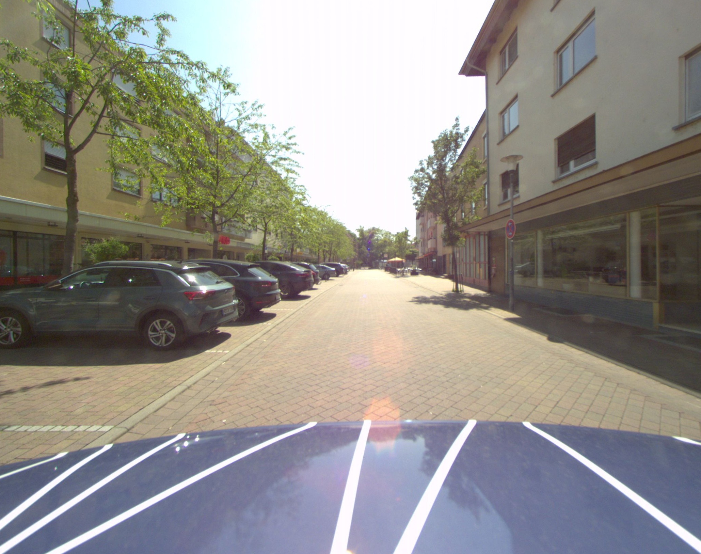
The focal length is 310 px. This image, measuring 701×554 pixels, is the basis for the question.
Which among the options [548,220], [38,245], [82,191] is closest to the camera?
[548,220]

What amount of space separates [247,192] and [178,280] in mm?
12505

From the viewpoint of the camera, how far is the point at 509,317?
891 centimetres

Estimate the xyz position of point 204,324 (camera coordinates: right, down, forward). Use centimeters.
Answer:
(-256, 83, 571)

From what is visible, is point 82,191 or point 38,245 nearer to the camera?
point 38,245

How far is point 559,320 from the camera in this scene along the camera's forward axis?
8.24 metres

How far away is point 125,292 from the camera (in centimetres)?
577

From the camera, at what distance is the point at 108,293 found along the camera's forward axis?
561 cm

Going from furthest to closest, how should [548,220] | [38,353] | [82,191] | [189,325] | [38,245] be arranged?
[82,191], [38,245], [548,220], [38,353], [189,325]

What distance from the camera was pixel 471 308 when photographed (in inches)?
430

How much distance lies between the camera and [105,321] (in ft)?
18.2

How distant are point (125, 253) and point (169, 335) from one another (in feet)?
30.9

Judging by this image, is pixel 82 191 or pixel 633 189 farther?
pixel 82 191

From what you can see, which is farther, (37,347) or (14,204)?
(14,204)

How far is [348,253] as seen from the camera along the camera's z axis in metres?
70.6

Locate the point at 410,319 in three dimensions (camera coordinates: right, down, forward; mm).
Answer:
(1774, 1217, 8964)

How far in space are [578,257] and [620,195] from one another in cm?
886

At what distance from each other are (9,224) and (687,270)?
24307 millimetres

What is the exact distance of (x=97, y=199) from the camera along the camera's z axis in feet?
52.3

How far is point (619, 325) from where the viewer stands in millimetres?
7252

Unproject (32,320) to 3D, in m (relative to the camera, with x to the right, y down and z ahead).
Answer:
(-5.33, 0.72, 5.59)

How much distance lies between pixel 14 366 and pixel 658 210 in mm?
12254

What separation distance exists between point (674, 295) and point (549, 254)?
429 centimetres
